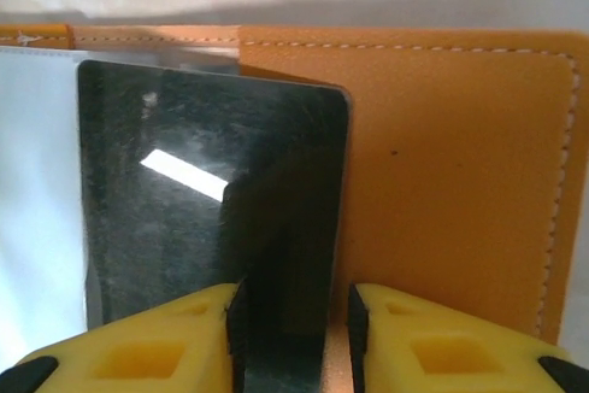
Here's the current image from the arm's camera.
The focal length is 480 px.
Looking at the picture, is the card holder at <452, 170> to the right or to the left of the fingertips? right
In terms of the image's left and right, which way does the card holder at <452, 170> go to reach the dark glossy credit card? left
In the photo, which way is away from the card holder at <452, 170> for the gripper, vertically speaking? down
